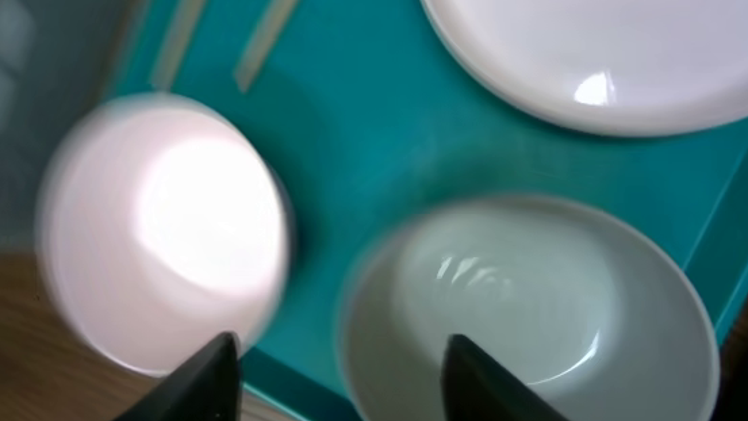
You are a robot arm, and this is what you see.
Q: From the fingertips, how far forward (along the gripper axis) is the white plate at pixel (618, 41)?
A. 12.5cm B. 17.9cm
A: A
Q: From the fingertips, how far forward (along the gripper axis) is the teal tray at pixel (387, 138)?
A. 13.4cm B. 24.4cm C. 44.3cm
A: A
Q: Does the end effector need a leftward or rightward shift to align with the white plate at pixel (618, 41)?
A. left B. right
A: B
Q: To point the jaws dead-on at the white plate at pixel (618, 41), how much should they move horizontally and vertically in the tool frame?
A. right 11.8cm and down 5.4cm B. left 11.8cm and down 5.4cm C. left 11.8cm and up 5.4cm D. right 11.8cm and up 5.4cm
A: D
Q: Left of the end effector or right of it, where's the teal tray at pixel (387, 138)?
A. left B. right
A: B
